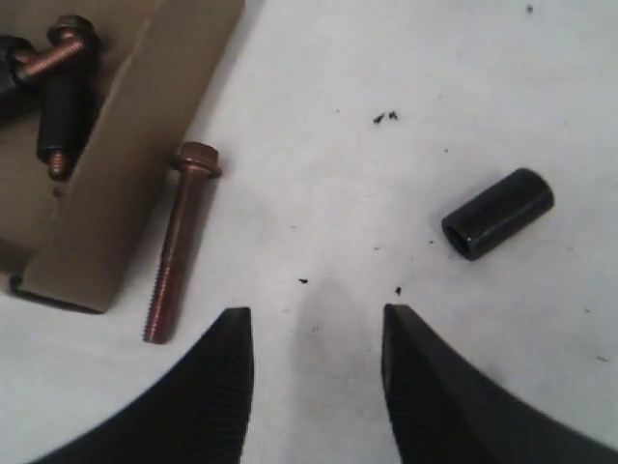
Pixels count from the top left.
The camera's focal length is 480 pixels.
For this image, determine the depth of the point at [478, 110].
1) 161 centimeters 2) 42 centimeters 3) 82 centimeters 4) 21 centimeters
4)
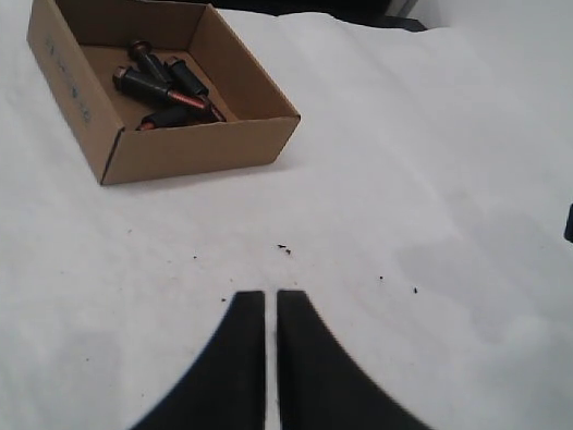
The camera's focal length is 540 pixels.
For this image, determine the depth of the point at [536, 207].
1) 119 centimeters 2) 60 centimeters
2)
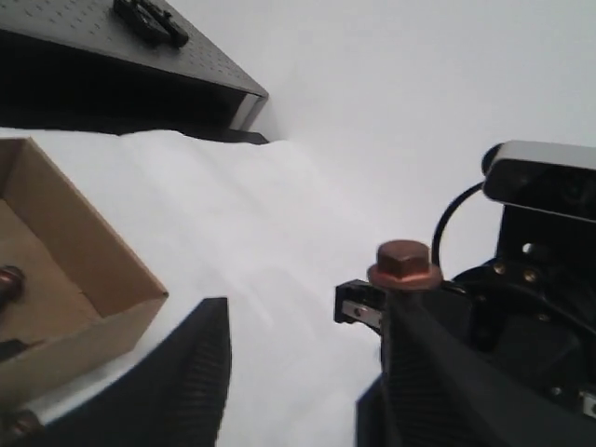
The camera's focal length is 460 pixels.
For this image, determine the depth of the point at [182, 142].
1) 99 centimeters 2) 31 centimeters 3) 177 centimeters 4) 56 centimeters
4)
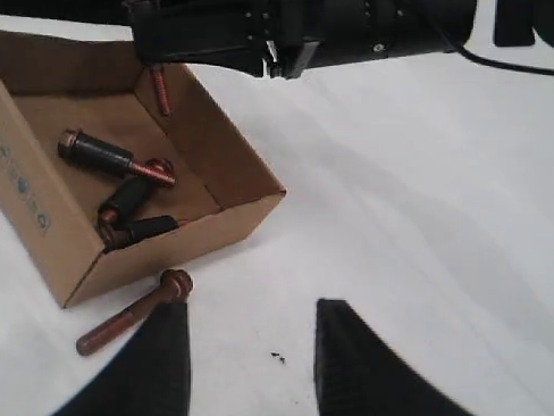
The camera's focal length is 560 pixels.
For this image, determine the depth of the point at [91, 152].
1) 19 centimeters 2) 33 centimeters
2)
